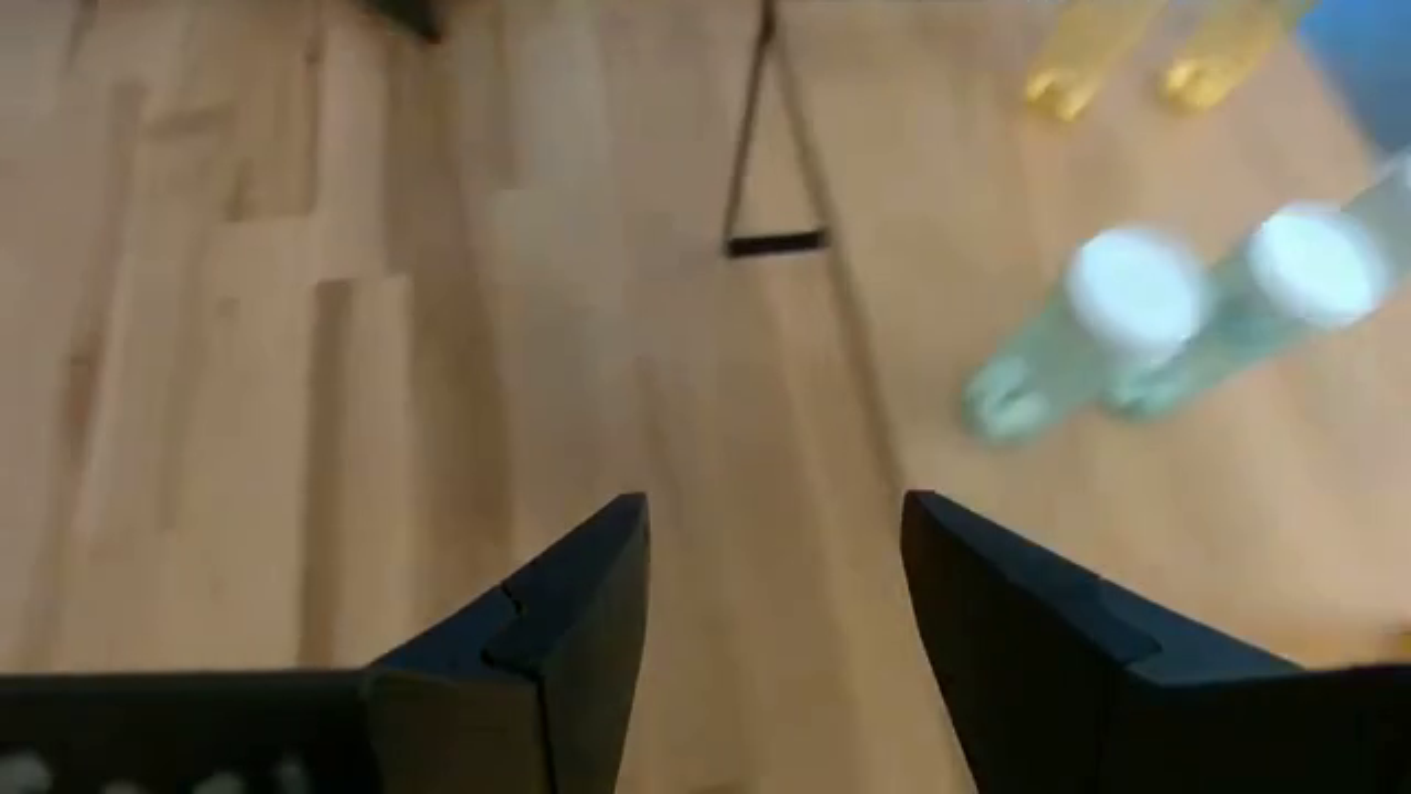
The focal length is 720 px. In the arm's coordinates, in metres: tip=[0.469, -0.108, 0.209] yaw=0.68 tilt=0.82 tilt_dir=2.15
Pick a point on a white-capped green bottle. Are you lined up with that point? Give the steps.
White-capped green bottle: at (1118, 318)
Spot straight below the gripper: (695, 662)
Error right in the image ~ 0.068 m
Error up in the image ~ 0.043 m
Image right, in the arm's axes = (cos(yaw), sin(yaw)) = (cos(0.68), sin(0.68)) = (0.778, 0.629)
Image up, in the arm's axes = (-sin(yaw), cos(yaw)) = (-0.629, 0.778)
Move = error right * image right + error up * image up = 0.068 * (0.778, 0.629) + 0.043 * (-0.629, 0.778) = (0.026, 0.076) m
New position = tip + move = (0.469, -0.108) + (0.026, 0.076) = (0.495, -0.032) m
Distance to move = sqrt(0.026**2 + 0.076**2) = 0.080 m
Lined up (within 0.02 m)? 0.080 >= 0.02, so no
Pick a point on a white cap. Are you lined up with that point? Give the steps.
White cap: at (1319, 267)
Spot straight below the gripper: (695, 662)
Error right in the image ~ 0.110 m
Error up in the image ~ 0.054 m
Image right, in the arm's axes = (cos(yaw), sin(yaw)) = (cos(0.68), sin(0.68)) = (0.778, 0.629)
Image up, in the arm's axes = (-sin(yaw), cos(yaw)) = (-0.629, 0.778)
Move = error right * image right + error up * image up = 0.110 * (0.778, 0.629) + 0.054 * (-0.629, 0.778) = (0.052, 0.111) m
New position = tip + move = (0.469, -0.108) + (0.052, 0.111) = (0.521, 0.003) m
Distance to move = sqrt(0.052**2 + 0.111**2) = 0.123 m
Lined up (within 0.02 m)? 0.123 >= 0.02, so no
